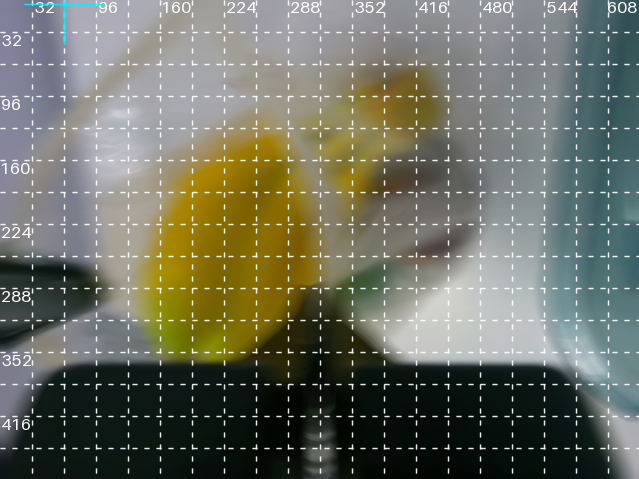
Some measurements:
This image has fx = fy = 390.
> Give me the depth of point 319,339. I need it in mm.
95 millimeters
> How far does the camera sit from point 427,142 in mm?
300 millimeters
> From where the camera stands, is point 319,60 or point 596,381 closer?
point 596,381
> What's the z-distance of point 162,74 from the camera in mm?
466 millimeters
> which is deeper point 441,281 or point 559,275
point 441,281
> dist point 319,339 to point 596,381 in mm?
186 millimeters
